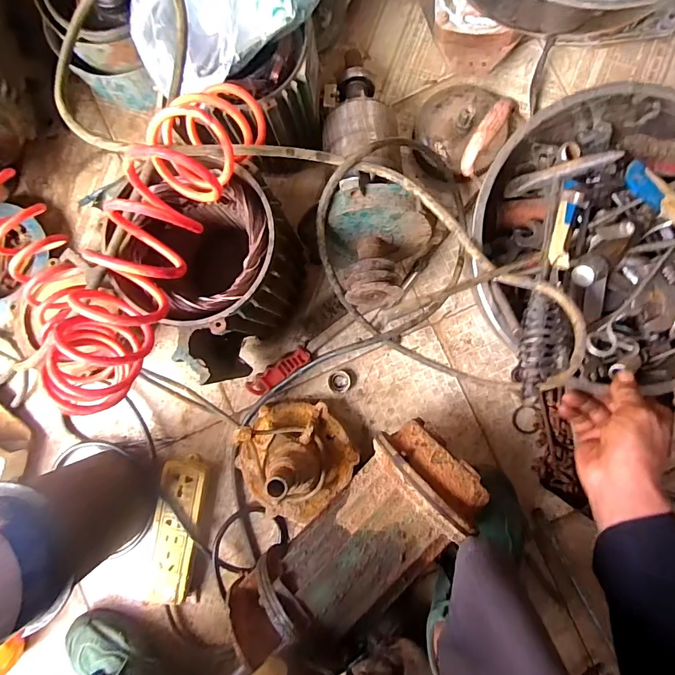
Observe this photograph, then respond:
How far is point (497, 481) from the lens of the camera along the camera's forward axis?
52.8cm

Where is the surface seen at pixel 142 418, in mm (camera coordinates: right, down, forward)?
(-277, 114, 593)

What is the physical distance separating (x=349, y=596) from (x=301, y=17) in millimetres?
592

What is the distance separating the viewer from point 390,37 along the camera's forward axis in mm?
612

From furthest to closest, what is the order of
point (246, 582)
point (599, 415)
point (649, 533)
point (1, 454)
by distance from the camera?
point (1, 454), point (246, 582), point (599, 415), point (649, 533)

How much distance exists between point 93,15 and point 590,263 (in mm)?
650

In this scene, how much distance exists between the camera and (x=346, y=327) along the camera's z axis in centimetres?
58.8

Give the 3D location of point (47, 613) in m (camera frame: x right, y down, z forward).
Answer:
(-0.281, 0.268, 0.404)

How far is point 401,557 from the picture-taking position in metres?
0.443

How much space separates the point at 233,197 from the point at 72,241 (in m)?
0.371

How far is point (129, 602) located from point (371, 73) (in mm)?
826

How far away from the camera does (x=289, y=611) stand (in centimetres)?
43.7

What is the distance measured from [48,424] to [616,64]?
3.089 feet

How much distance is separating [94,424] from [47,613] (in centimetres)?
26.0

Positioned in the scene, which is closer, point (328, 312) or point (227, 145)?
point (227, 145)

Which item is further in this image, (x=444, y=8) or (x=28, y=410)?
(x=28, y=410)

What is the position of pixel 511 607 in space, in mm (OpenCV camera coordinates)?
(132, 206, 323)

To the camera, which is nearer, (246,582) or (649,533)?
(649,533)

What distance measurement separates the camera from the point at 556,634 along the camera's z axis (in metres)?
0.561

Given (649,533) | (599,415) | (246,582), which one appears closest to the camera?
(649,533)

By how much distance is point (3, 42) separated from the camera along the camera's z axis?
559 mm

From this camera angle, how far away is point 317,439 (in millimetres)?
540

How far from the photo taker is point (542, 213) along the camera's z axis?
0.484 meters
